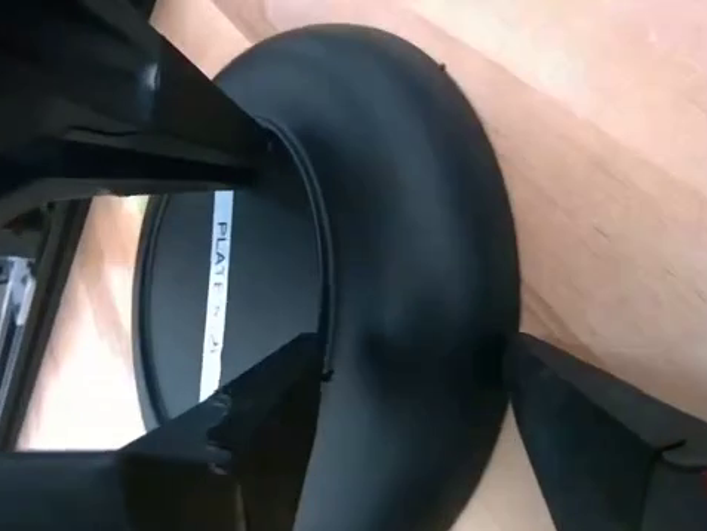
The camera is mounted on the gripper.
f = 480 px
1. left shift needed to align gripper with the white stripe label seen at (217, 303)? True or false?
true
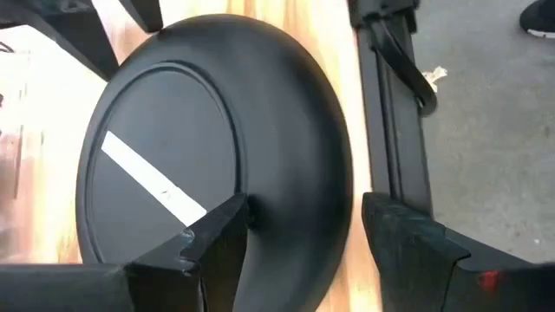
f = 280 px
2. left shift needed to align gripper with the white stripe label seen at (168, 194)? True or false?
true
